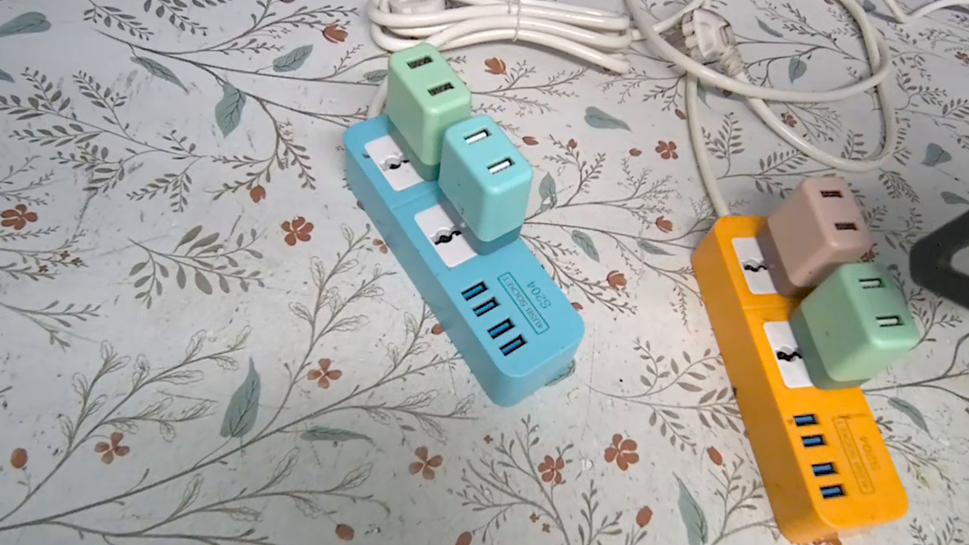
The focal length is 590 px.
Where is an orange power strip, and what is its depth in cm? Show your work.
Location: (828, 468)
Edge pixels: (745, 216), (849, 531)
Size in the image = √((849 - 745)² + (531 - 216)²) = 332 px
True size ≈ 15.7 cm
Distance from the camera = focal length × true size / size in the image = 590 × 15.7 / 332 = 27.9 cm
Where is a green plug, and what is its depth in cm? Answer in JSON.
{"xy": [851, 322], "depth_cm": 26.2}
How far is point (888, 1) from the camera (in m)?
0.525
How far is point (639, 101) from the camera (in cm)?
41.2
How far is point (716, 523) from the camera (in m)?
0.278
